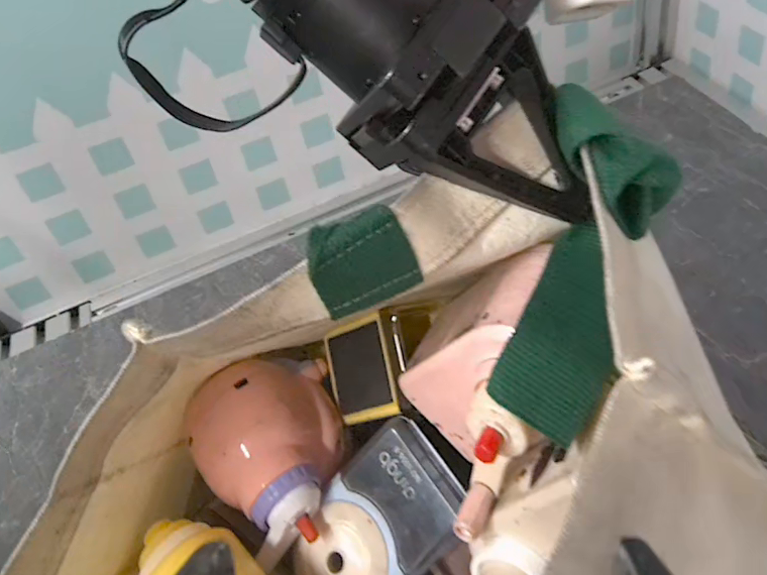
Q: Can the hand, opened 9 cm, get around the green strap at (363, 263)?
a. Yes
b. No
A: a. Yes
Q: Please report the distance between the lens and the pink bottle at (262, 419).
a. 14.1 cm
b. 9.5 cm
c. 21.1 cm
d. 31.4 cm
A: d. 31.4 cm
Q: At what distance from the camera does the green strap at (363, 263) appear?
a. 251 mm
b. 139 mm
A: a. 251 mm
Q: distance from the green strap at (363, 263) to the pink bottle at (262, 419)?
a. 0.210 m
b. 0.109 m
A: b. 0.109 m
